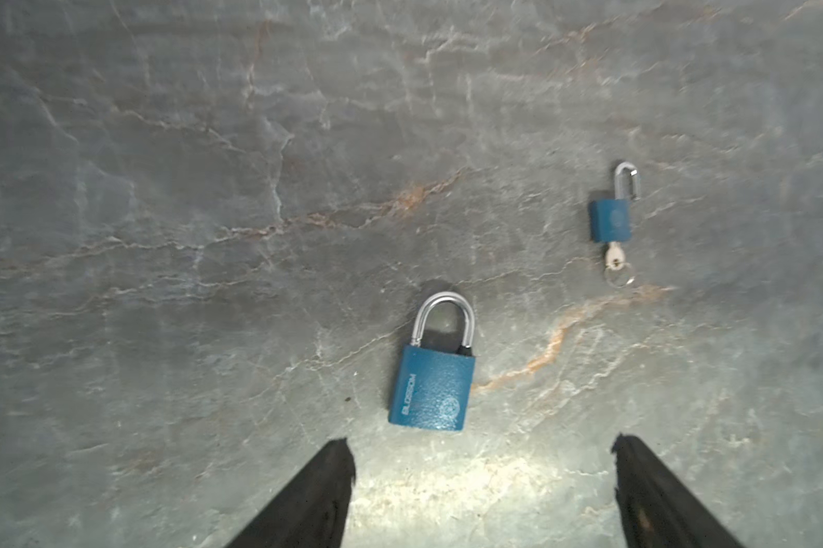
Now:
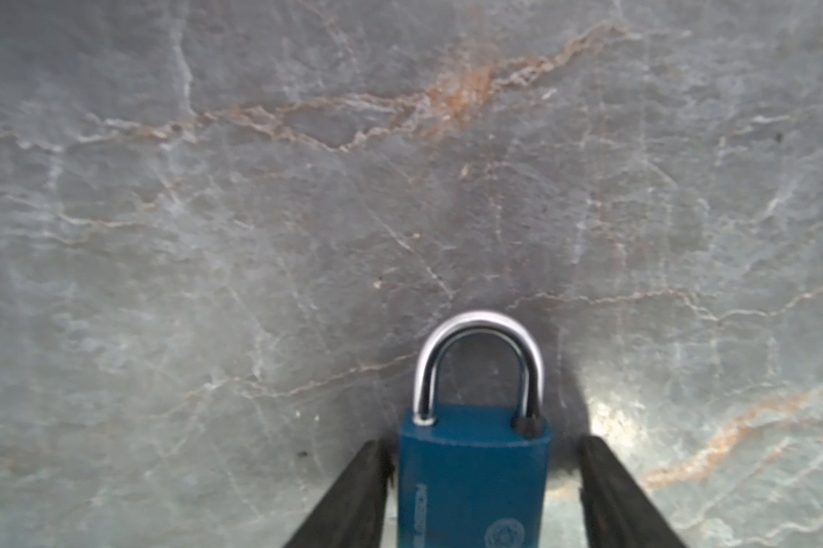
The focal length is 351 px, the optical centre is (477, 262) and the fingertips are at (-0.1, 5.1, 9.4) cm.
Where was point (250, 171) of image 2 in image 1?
[312, 244]
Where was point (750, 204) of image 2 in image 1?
[537, 228]
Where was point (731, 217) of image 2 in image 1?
[532, 234]
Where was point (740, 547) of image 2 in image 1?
[580, 393]
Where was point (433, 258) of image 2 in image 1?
[409, 272]
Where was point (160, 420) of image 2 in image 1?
[256, 399]
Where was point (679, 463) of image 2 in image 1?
[541, 353]
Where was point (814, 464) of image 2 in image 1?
[597, 340]
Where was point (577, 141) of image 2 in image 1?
[464, 212]
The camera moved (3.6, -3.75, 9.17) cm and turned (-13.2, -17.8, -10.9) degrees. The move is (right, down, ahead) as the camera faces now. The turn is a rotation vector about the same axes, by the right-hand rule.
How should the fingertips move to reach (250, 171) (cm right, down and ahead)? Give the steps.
In image 1: (312, 244)
Lens distortion: small
With the camera's turn undone = (312, 244) rotated by (13.2, 17.8, 10.9) degrees = (440, 146)
Parallax in x = 440 - 250 = 190 px
Pixels from centre = 440 - 477 = -37 px
Depth = (focal length * move right - pixels from centre * move ahead) / parallax = (351 * 3.6 - (-37) * 9.17) / 190 = (1263.6 - (-339.29)) / 190 = 1602.89 / 190 = 8.4 cm
Right of the camera: about -5.5 cm
Down from the camera: about -2.0 cm
Offset = (right, down, depth) - fingertips = (-5.5, -2.0, 8.4) - (-0.1, 5.1, 9.4) = (-5.4, -7.1, -1.0) cm
If I closed now, would that point be between the fingertips? no
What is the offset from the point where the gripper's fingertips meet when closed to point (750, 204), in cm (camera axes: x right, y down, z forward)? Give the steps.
In image 1: (537, 228)
Lens distortion: small
With the camera's turn undone = (537, 228) rotated by (13.2, 17.8, 10.9) degrees = (681, 160)
Parallax in x = 681 - 750 = -69 px
Pixels from centre = 681 - 477 = 204 px
Depth = (focal length * move right - pixels from centre * move ahead) / parallax = (351 * 3.6 - 204 * 9.17) / (-69) = (1263.6 - 1870.68) / (-69) = -607.08 / (-69) = 8.8 cm
Right of the camera = (x - centre x) * depth / focal length = (750 - 477) * 8.8 / 351 = 6.8 cm
Down from the camera = (y - centre y) * depth / focal length = (204 - 262) * 8.8 / 351 = -1.5 cm
Offset = (right, down, depth) - fingertips = (6.8, -1.5, 8.8) - (-0.1, 5.1, 9.4) = (6.9, -6.6, -0.6) cm
If I closed now, would that point be between the fingertips? no
